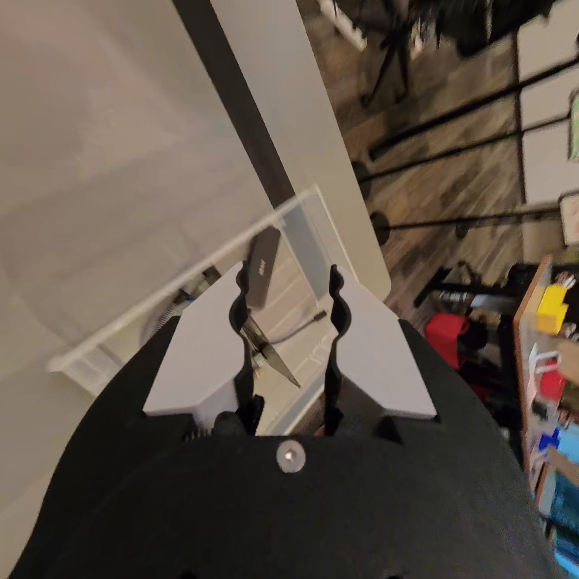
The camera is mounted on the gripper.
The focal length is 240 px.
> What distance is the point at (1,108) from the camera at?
20.2 cm
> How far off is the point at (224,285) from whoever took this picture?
11.1 cm
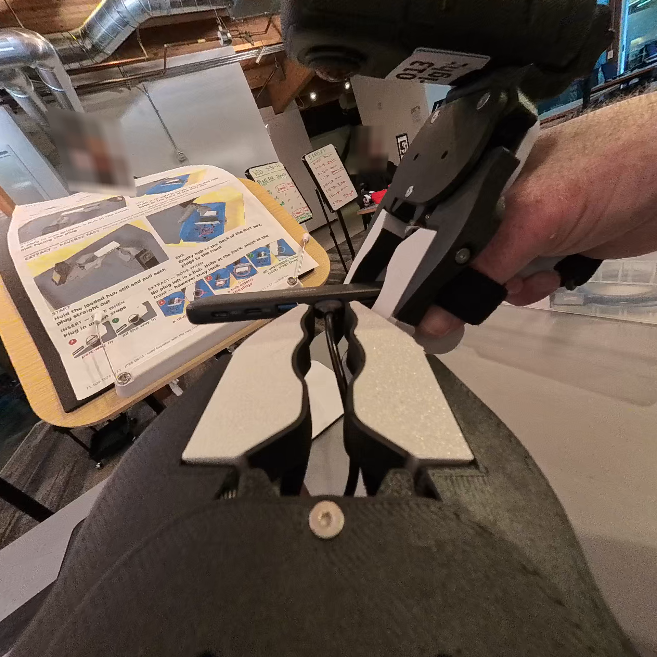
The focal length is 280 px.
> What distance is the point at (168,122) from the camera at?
356.4 cm
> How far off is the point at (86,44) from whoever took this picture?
228.4 cm
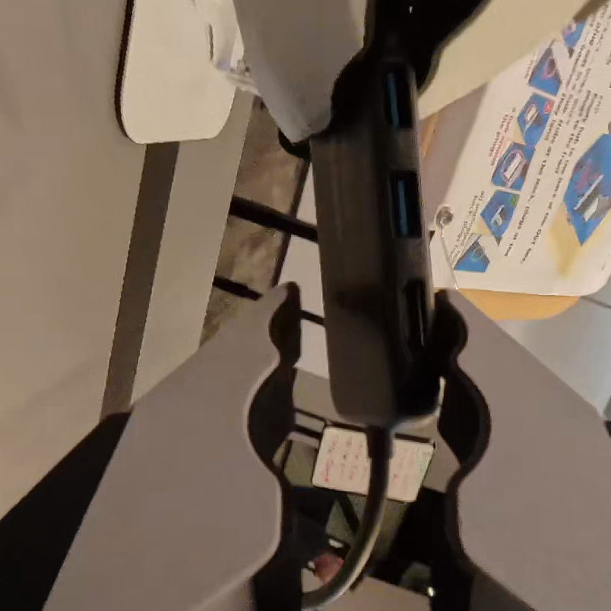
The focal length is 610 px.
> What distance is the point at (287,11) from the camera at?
10.9 cm
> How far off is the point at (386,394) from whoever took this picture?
12.0 cm
